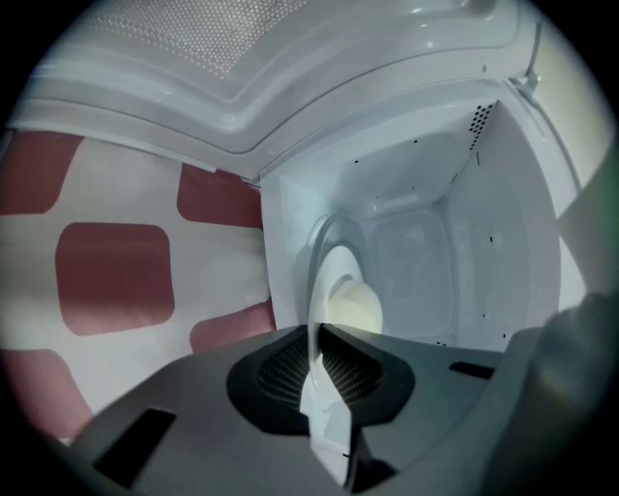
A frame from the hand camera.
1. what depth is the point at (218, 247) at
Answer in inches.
4 inches
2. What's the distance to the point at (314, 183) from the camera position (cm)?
14 centimeters
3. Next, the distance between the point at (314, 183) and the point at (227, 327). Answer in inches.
6 inches
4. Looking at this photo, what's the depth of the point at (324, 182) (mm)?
146 millimeters
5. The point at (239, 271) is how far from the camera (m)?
0.12 meters
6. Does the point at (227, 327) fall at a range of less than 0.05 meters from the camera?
No
